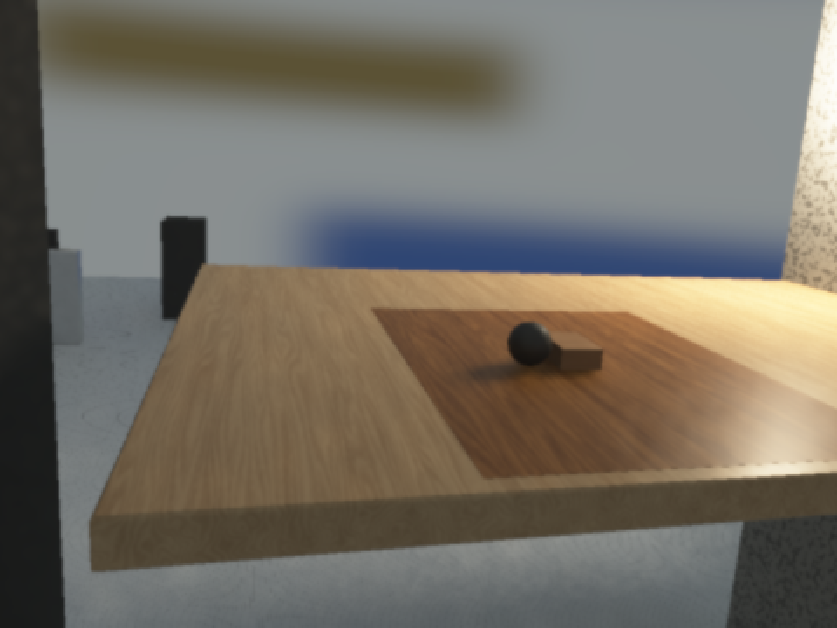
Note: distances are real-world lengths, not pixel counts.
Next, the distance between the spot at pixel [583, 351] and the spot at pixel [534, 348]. 5 cm
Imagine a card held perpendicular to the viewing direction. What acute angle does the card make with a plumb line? 12°
